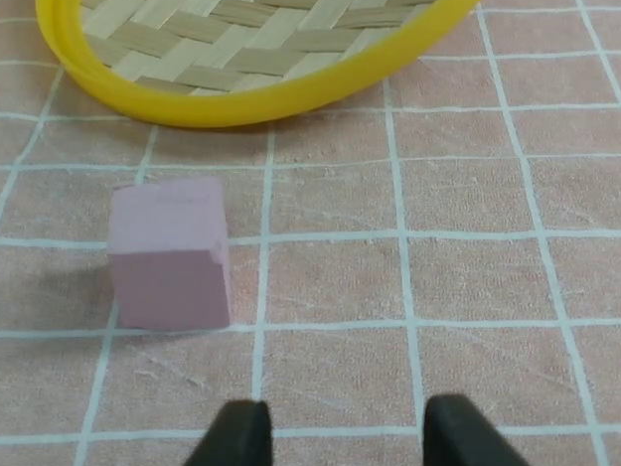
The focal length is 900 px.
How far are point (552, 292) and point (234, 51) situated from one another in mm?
180

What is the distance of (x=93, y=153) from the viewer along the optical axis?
0.36 m

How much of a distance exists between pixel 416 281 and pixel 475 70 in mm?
133

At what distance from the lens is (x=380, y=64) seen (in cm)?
34.3

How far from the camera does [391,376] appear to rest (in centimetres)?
26.9

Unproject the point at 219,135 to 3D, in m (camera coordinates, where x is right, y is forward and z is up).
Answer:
(-0.037, 0.362, 0.039)

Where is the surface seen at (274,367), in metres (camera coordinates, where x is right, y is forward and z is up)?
(-0.011, 0.273, -0.041)

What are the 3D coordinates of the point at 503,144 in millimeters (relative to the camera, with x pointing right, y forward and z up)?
(75, 351, 34)

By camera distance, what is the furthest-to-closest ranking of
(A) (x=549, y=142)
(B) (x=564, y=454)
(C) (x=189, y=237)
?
(A) (x=549, y=142)
(C) (x=189, y=237)
(B) (x=564, y=454)

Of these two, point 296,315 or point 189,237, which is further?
point 296,315

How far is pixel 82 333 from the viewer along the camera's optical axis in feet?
0.94

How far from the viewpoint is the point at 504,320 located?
28.4 centimetres

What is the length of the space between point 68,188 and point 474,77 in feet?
0.58

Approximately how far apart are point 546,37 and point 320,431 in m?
0.24

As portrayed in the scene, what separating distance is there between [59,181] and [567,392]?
200 millimetres

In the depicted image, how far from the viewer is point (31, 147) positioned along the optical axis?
1.184ft

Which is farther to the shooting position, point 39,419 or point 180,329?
point 180,329

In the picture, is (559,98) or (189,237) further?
(559,98)

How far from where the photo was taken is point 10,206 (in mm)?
335

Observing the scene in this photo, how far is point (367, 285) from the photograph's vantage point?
0.973 ft

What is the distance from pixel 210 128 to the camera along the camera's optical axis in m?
0.36

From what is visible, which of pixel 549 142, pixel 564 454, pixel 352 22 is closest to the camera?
pixel 564 454

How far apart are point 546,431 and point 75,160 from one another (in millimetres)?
206
